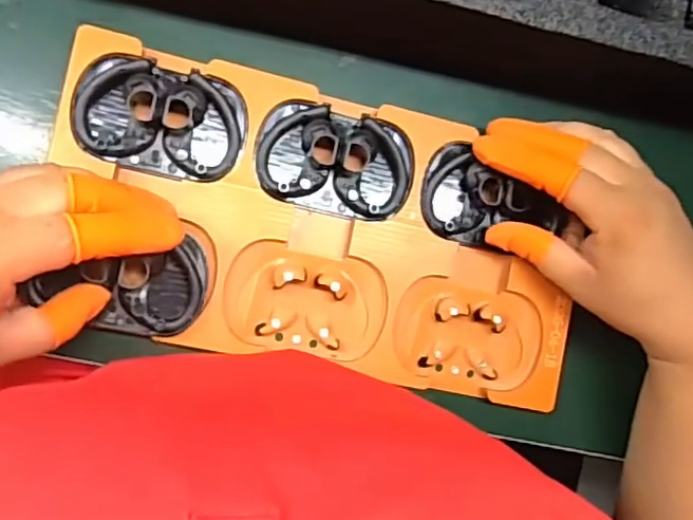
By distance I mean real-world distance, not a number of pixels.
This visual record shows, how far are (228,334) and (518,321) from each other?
0.173 m

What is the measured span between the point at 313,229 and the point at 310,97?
7.4 centimetres

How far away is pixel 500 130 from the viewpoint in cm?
35.6

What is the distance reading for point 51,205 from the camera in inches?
10.20

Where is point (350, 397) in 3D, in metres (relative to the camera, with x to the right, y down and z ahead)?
(0.002, 0.064, 0.286)

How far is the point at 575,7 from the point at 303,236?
0.184m

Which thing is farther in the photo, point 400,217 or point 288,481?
point 400,217

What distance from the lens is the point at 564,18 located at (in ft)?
0.996

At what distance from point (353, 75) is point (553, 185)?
5.35 inches

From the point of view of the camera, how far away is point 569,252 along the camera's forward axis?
13.08 inches

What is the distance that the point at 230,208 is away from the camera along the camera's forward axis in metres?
0.333

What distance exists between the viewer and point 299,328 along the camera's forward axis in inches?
13.91

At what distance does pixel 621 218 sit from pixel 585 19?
0.100 metres

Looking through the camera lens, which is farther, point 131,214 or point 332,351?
point 332,351

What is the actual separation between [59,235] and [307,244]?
0.138 m

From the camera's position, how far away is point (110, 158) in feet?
1.079

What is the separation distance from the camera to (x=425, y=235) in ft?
1.162

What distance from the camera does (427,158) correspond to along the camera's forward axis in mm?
356

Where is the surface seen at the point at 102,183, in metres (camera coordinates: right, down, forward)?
(-0.111, -0.035, 0.281)

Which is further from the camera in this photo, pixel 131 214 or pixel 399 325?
pixel 399 325

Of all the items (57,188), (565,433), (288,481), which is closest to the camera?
(288,481)

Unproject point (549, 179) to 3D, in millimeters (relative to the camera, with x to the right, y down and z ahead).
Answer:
(106, -42, 321)

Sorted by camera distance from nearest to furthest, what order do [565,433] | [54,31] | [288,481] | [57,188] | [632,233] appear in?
[288,481] → [57,188] → [632,233] → [54,31] → [565,433]
